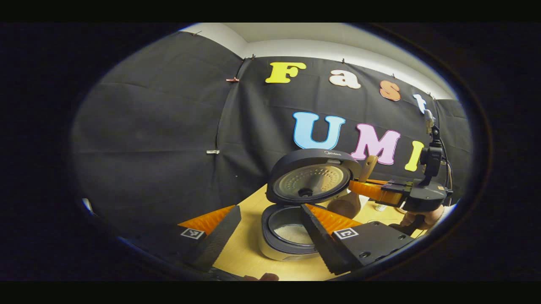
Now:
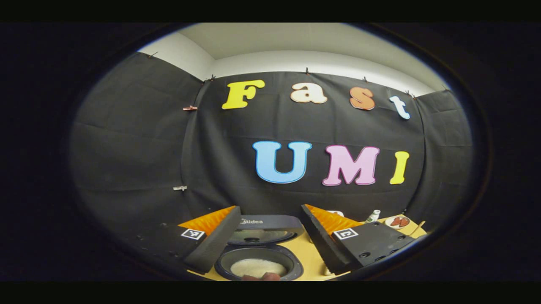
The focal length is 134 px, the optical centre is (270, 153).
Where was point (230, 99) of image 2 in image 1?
[274, 75]
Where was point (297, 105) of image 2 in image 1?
[335, 87]
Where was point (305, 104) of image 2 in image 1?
[341, 87]
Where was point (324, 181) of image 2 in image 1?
[352, 154]
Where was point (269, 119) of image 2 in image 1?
[310, 94]
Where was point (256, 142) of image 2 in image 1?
[297, 112]
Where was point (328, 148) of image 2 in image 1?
[358, 126]
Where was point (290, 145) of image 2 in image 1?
[326, 118]
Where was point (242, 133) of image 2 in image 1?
[284, 104]
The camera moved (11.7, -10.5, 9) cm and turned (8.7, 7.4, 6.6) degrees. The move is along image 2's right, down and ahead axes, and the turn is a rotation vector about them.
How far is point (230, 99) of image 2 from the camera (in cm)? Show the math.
Match in image 1: (274, 75)
Lens distortion: too large to triangulate
Depth ≈ 82.7 cm
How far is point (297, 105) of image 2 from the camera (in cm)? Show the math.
Match in image 1: (335, 87)
Lens distortion: too large to triangulate
Depth ≈ 77.1 cm
